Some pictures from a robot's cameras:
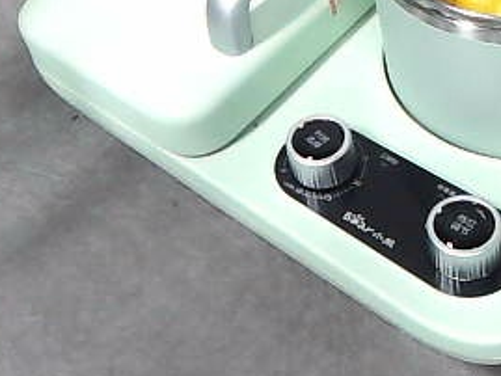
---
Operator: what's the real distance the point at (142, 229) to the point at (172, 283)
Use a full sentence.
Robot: The actual distance between the point at (142, 229) and the point at (172, 283) is close to 4.4 centimetres.
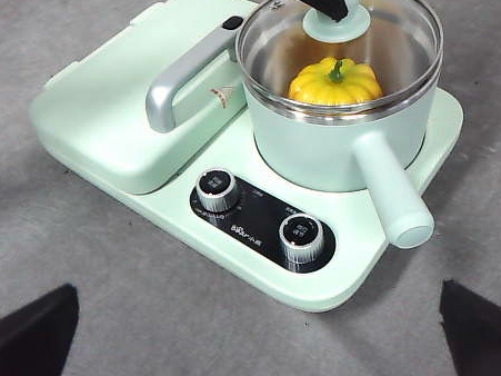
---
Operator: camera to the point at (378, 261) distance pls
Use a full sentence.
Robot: The point at (378, 261) has a depth from the camera of 42.9 centimetres.
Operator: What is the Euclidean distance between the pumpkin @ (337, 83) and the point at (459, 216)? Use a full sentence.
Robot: The segment joining the pumpkin @ (337, 83) and the point at (459, 216) has a length of 16.3 centimetres.
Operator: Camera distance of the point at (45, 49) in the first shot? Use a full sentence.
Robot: The point at (45, 49) in the first shot has a depth from the camera of 48.0 centimetres.
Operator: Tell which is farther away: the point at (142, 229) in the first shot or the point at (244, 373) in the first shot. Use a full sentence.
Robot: Of the point at (142, 229) in the first shot and the point at (244, 373) in the first shot, the more remote from the camera is the point at (142, 229) in the first shot.
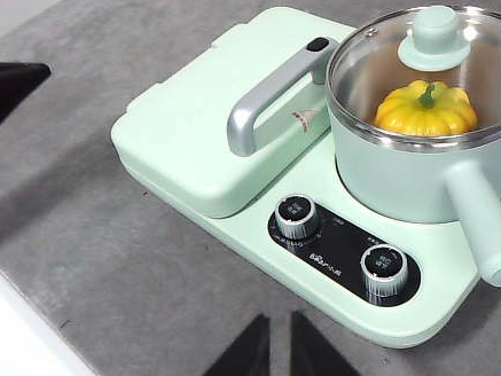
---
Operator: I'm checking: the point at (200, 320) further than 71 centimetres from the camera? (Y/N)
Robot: N
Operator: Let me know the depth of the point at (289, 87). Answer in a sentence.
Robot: The distance from the camera to the point at (289, 87) comes out to 44.6 centimetres.
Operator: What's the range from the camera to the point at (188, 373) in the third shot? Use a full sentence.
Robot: The point at (188, 373) in the third shot sits 41.6 centimetres from the camera.
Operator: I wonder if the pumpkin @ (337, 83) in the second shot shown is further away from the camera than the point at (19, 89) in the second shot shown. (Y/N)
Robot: N
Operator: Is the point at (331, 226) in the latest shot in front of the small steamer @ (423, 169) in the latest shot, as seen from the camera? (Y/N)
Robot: N
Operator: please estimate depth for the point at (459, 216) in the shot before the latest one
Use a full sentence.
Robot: The point at (459, 216) in the shot before the latest one has a depth from the camera of 44.7 centimetres.
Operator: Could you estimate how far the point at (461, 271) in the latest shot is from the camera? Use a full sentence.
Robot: From the lens, the point at (461, 271) in the latest shot is about 36.4 centimetres away.
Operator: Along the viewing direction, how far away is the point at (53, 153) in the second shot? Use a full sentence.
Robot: Along the camera's viewing axis, the point at (53, 153) in the second shot is 49.3 centimetres out.
